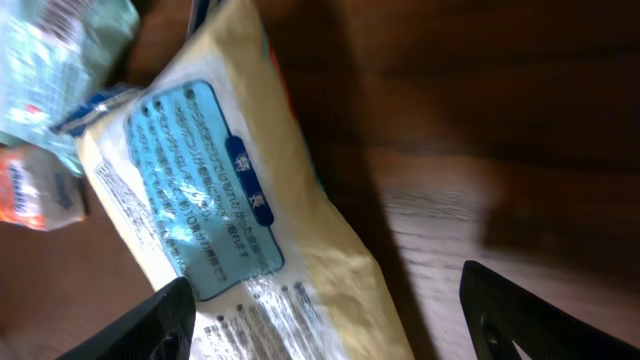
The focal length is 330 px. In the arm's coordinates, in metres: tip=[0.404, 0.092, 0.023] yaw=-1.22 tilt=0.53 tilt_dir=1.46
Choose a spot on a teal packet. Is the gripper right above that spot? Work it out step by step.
Teal packet: pixel (65, 36)
Where the gripper would land: (319, 294)
Offset right in the image ≈ -0.120 m
Offset up in the image ≈ 0.084 m
Image right, in the arm's axes = (cos(yaw), sin(yaw)) = (cos(-1.22), sin(-1.22)) = (0.344, -0.939)
Image up, in the arm's axes = (-sin(yaw), cos(yaw)) = (0.939, 0.344)
Move = offset right × image right + offset up × image up = -0.120 × (0.344, -0.939) + 0.084 × (0.939, 0.344) = (0.038, 0.142) m
Goal = tip + move = (0.404, 0.092) + (0.038, 0.142) = (0.442, 0.234) m
Distance to move = √(0.038² + 0.142²) = 0.147 m
Lined up (within 0.02 m)? 0.147 ≥ 0.02, so no
